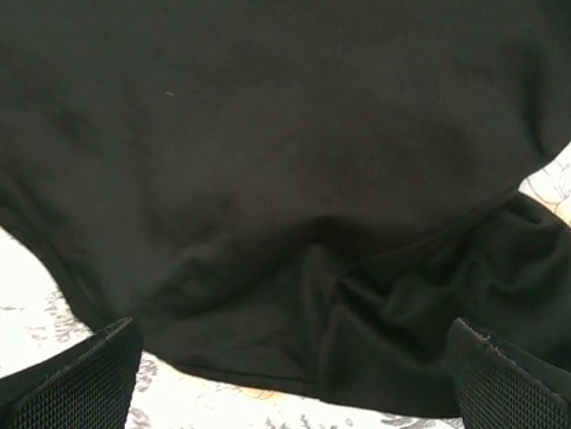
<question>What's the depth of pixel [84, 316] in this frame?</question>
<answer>0.297 m</answer>
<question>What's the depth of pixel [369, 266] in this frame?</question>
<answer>0.243 m</answer>
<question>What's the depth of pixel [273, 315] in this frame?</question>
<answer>0.260 m</answer>
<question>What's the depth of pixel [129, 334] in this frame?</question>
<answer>0.138 m</answer>
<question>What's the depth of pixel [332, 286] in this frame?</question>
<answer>0.249 m</answer>
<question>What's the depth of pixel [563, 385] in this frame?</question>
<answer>0.092 m</answer>
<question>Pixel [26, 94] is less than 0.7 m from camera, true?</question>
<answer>yes</answer>
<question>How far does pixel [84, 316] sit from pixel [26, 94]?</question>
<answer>0.122 m</answer>
